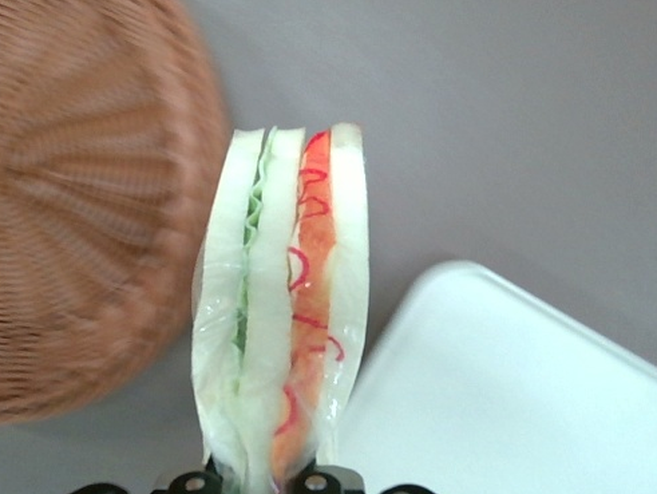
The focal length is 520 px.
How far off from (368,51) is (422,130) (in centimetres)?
5.6

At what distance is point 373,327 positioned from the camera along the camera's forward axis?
0.339 m

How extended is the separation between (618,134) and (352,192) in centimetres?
25.7

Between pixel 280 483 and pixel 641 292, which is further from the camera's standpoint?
pixel 641 292

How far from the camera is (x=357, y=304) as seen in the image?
0.430 feet

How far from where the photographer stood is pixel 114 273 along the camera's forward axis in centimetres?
30.9

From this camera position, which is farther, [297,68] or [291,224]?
[297,68]

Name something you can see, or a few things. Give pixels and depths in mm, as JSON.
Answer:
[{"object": "sandwich", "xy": [287, 312], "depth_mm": 127}]

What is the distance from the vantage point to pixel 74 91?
11.47 inches

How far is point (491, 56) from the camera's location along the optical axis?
12.43 inches

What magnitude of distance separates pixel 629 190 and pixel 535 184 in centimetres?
6.0

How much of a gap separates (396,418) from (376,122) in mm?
195

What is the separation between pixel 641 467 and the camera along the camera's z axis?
1.193ft

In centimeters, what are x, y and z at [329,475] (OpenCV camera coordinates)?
(0.0, 5.3, 11.7)

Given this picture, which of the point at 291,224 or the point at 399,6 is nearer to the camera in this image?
the point at 291,224

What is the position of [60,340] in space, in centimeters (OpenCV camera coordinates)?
(-16.3, 5.7, 30.7)

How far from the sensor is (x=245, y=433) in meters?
0.120

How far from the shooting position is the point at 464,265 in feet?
1.092
